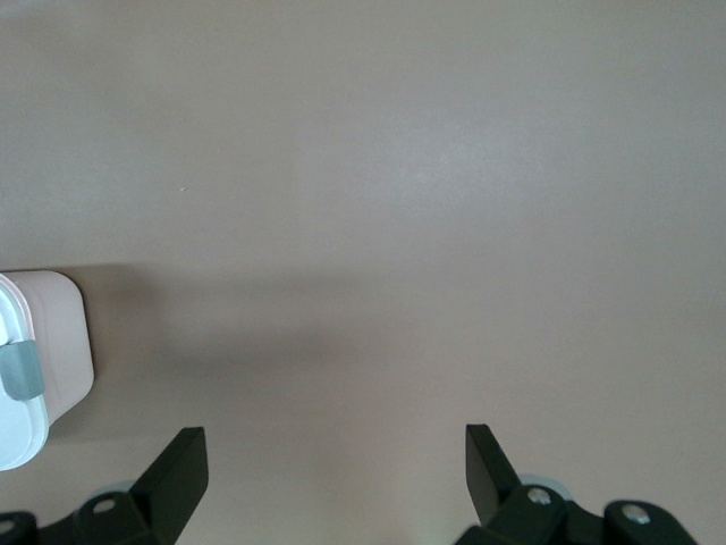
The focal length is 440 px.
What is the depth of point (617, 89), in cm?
56.8
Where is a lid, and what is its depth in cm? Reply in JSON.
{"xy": [24, 417], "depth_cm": 48.5}
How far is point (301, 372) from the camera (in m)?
0.64
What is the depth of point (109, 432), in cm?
65.9
